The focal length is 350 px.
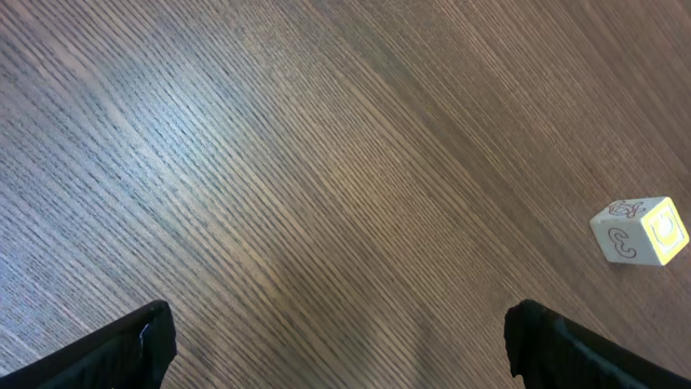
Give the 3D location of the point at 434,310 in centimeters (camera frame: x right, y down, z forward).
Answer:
(4.5, 6.0, 18.2)

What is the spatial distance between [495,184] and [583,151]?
3.08 inches

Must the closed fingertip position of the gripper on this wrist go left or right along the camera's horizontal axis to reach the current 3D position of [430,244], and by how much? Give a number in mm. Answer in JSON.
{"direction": "right", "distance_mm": 45}

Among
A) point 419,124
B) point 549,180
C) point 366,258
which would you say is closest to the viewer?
point 366,258

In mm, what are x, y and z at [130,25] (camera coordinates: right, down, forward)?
(-97, -76, 155)

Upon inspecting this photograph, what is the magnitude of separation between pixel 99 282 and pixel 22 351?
0.03 meters

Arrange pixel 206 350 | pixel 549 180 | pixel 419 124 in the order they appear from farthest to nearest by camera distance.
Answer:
pixel 549 180, pixel 419 124, pixel 206 350

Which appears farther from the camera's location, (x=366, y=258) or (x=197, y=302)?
(x=366, y=258)

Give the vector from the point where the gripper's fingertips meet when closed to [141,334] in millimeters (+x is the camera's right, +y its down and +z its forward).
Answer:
(-46, -2, -15)

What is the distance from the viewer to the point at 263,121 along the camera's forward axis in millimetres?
168

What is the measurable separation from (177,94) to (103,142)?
36 millimetres

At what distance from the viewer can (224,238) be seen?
155 millimetres

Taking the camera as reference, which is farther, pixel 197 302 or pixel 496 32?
pixel 496 32

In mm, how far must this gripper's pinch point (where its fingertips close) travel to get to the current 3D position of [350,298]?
76

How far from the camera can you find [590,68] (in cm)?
24.4

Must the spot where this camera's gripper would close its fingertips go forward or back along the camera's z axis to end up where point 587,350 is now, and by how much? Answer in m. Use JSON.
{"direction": "back", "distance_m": 0.028}

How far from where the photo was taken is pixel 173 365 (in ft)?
0.47

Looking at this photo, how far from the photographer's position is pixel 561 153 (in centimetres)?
22.4

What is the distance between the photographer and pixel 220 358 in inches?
5.83

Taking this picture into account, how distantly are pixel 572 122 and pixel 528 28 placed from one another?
69 millimetres

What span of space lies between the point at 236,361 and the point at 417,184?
121 millimetres

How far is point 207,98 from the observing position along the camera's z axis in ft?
0.53

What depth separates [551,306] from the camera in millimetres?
206

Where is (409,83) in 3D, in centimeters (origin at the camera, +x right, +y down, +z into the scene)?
(3.5, -6.3, 19.6)

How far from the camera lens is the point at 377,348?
0.558 ft

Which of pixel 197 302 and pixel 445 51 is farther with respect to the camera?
pixel 445 51

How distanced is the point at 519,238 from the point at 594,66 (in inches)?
5.64
